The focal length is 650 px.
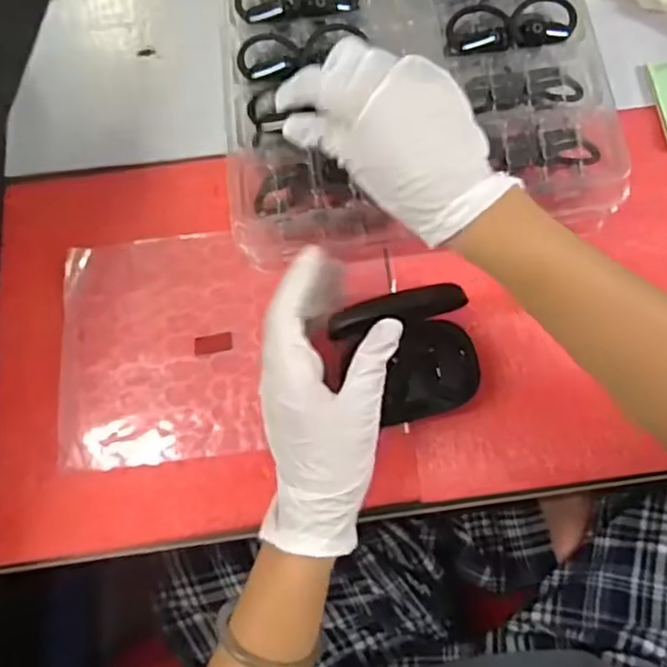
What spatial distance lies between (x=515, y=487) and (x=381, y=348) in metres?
0.130

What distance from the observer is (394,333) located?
38.2 centimetres

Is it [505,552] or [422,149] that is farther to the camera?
[505,552]

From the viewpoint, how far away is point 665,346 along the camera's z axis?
0.335 metres

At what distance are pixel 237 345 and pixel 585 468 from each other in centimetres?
24.2

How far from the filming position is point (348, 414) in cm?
38.7

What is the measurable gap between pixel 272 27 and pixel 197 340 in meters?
0.223

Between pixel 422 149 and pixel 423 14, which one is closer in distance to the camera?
pixel 422 149

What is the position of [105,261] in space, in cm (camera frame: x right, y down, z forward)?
(-16.2, -5.5, 48.5)

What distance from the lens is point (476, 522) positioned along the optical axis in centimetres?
63.8

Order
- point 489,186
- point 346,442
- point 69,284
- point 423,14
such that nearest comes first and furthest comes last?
point 489,186, point 346,442, point 423,14, point 69,284

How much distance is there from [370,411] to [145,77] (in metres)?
0.335

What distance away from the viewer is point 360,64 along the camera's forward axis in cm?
34.5

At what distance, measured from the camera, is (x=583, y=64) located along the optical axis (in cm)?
41.1

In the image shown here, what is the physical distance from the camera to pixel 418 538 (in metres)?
0.627

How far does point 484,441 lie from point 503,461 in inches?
0.65

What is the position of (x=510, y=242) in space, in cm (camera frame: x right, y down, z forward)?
(10.2, -5.2, 35.9)

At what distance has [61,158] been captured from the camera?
52.5cm

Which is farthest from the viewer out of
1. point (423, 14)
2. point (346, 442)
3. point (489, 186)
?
point (423, 14)

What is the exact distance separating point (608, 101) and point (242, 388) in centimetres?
30.9

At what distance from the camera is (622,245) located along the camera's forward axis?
451 millimetres

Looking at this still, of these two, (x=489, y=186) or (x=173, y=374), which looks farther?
(x=173, y=374)

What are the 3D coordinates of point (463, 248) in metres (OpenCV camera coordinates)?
(0.076, -0.050, 0.367)
